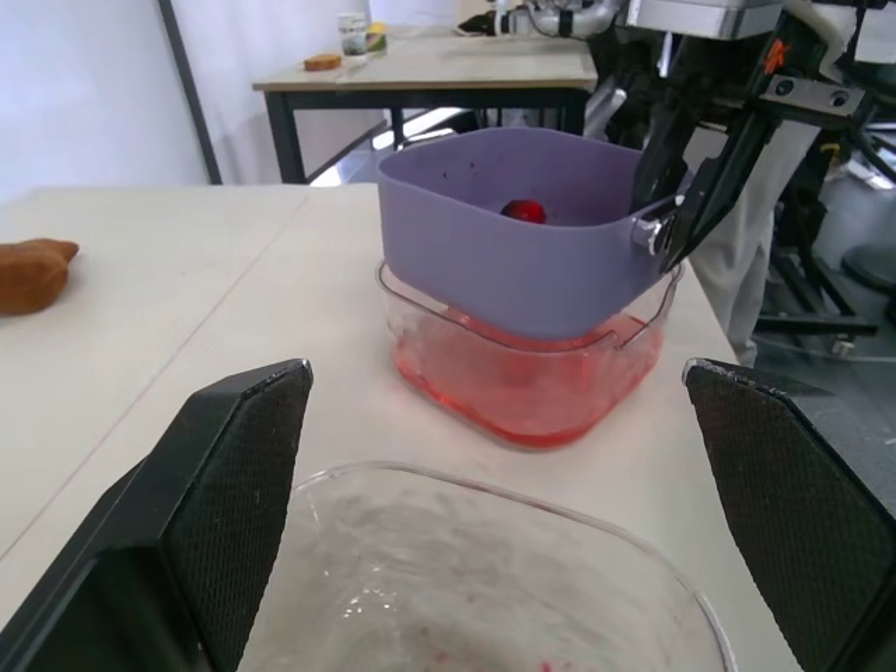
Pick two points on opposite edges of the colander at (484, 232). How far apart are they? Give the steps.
True size ~ 13.6 cm
Edges: (382, 229), (650, 237)
Size in the image = sqrt((650 - 382)**2 + (237 - 229)**2) = 268 px
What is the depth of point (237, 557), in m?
0.067
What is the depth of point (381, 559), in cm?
25.0
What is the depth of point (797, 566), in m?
0.070
